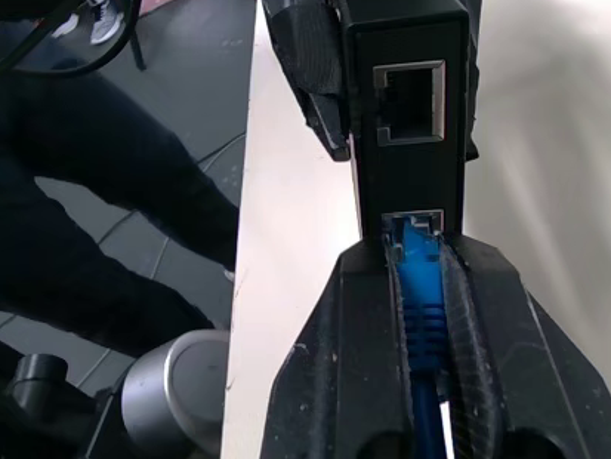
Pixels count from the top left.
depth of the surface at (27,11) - 11 in.
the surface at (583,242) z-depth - 7 in.
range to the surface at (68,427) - 18 in.
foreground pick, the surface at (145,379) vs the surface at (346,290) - The surface at (346,290).
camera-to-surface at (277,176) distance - 12 in.
